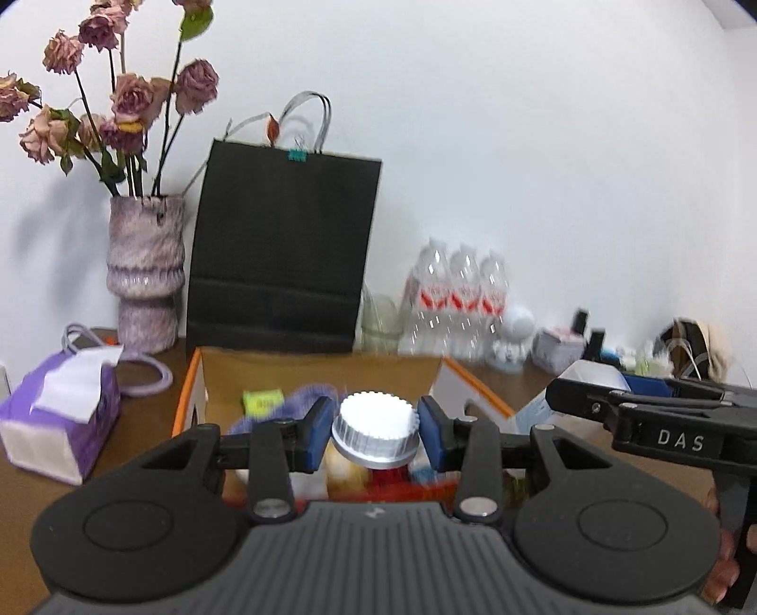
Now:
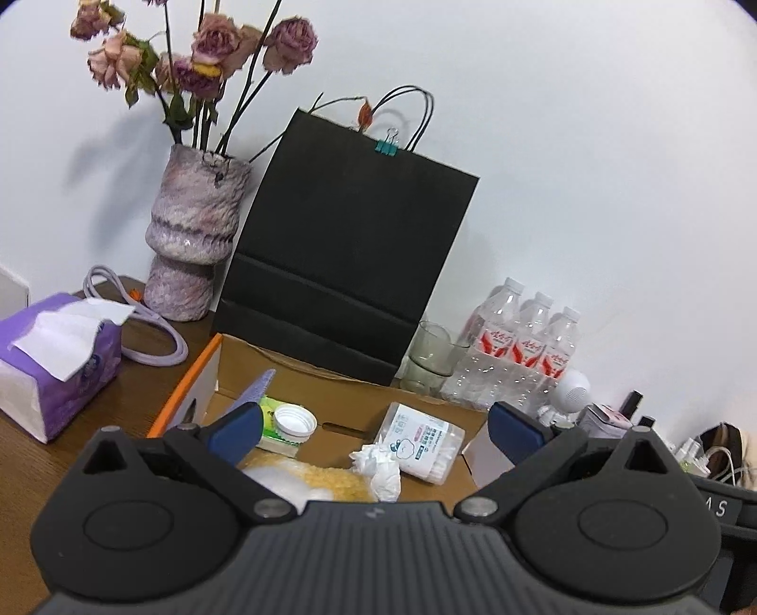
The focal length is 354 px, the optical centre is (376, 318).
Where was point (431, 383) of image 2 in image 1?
[387, 347]
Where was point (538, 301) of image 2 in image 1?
[464, 251]
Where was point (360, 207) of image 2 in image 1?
[287, 211]
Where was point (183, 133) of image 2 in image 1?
[118, 185]
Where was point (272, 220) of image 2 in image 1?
[215, 242]
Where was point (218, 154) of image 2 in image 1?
[154, 196]
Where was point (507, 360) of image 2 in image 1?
[449, 310]
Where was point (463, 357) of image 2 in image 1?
[410, 317]
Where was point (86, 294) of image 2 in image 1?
[68, 352]
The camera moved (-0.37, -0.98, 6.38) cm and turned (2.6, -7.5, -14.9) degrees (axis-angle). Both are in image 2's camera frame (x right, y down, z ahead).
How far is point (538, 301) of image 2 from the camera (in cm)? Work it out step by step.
In image 1: (464, 251)
Lens distortion: too large to triangulate
Depth by eye ≈ 53.1 cm
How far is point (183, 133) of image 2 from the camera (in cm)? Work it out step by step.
In image 1: (118, 185)
Lens distortion: too large to triangulate
Depth by eye ≈ 37.2 cm
